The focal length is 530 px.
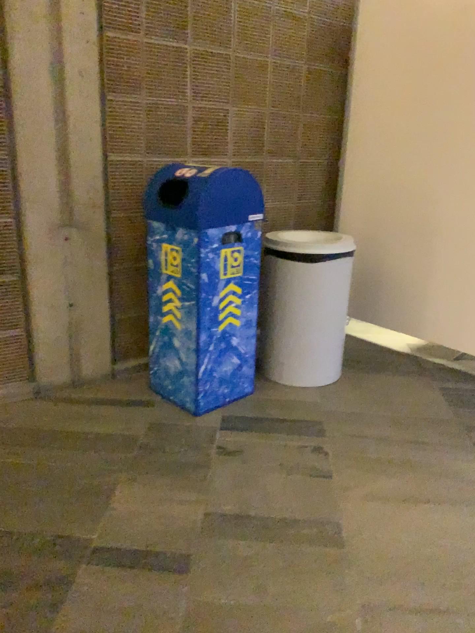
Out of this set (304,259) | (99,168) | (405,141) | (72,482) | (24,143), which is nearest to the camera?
(72,482)

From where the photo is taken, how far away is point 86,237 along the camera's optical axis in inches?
93.9

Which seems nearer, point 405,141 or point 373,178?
point 405,141

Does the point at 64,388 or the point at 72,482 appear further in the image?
the point at 64,388

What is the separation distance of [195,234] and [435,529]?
1352 millimetres

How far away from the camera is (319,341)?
259 cm

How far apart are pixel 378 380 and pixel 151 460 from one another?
1.35 meters

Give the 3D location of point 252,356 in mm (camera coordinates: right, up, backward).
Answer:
(76, -224, -2537)

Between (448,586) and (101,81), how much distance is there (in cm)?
225

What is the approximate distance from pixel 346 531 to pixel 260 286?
4.91 ft

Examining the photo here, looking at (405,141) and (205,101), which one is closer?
(205,101)

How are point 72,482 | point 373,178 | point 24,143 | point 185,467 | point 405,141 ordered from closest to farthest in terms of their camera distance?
point 72,482 < point 185,467 < point 24,143 < point 405,141 < point 373,178

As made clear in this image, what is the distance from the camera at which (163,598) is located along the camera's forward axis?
1399 mm

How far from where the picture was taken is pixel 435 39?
2619mm

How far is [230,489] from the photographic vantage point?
1858mm

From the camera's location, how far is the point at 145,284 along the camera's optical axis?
2.57m

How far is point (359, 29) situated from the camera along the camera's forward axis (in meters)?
2.95

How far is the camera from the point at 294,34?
2.85 m

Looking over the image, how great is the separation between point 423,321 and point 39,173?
2.09 m

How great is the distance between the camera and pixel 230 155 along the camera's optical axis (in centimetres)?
280

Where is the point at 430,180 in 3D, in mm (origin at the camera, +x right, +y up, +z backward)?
(1017, 677, -2768)

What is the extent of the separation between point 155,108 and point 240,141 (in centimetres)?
53

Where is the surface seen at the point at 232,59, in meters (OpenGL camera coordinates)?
(-0.02, 1.26, -2.65)
